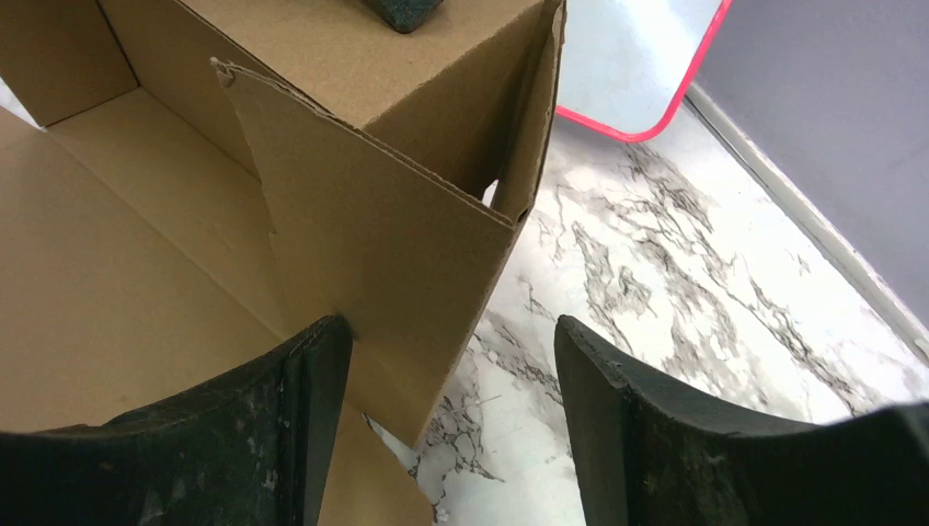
lateral correction for the box seen at column 327, row 141 = Left
camera depth of the box seen at column 327, row 141 = 0.086 m
